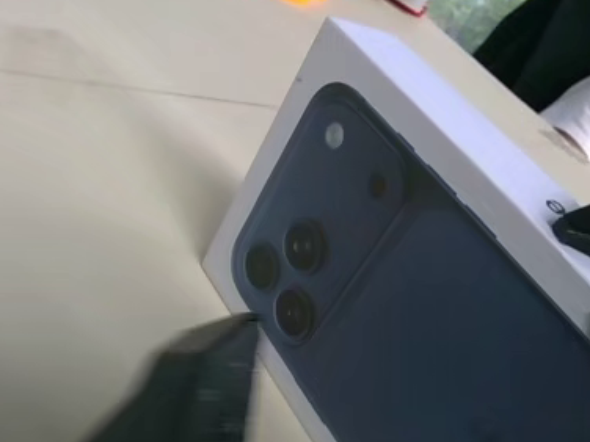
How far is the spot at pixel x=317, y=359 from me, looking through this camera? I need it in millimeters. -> 169 millimetres
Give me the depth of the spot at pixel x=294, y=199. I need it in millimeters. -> 179 millimetres
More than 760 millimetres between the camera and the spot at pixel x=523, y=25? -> yes
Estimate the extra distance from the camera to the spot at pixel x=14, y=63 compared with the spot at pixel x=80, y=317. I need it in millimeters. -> 79 millimetres
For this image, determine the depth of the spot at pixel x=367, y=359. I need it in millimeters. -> 157 millimetres
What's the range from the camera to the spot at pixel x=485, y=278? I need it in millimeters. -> 133 millimetres
